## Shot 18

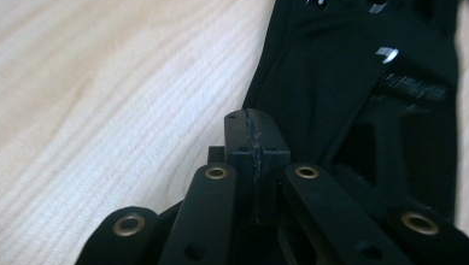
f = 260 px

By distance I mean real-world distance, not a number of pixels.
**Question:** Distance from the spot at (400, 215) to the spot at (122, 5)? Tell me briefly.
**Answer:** About 18.5cm.

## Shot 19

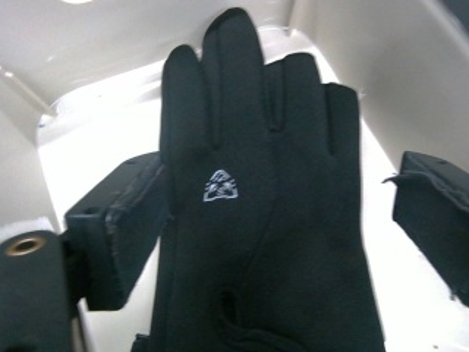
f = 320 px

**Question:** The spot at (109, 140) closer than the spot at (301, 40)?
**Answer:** yep

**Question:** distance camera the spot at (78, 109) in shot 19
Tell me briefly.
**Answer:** Roughly 19.7cm.

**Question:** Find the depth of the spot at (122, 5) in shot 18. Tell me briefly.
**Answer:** About 16.8cm.

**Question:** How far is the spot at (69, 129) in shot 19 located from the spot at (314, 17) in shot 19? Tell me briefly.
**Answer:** Close to 17.6cm.

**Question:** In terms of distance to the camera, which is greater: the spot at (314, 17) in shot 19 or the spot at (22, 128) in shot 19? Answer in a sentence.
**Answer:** The spot at (314, 17) in shot 19 is further away.

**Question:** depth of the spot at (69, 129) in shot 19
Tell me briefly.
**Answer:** Roughly 19.2cm.

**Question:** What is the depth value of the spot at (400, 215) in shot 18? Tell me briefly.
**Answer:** Close to 6.4cm.

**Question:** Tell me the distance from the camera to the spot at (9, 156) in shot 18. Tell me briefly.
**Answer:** 13.4cm from the camera.

